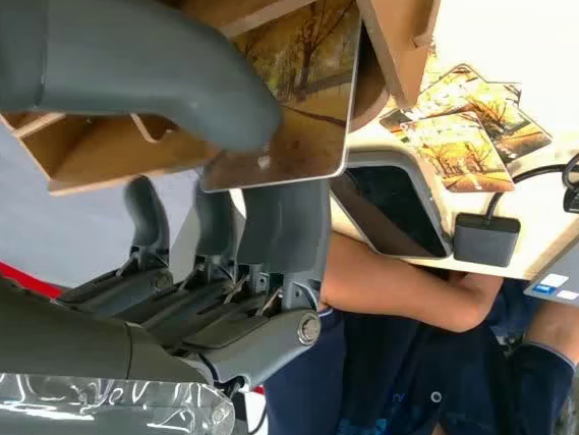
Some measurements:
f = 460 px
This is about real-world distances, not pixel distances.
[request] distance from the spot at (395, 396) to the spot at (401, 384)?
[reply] about 16 millimeters
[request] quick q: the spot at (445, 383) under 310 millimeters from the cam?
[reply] no
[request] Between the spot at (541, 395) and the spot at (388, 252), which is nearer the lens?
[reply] the spot at (388, 252)
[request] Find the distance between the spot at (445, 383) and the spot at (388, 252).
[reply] about 185 millimeters
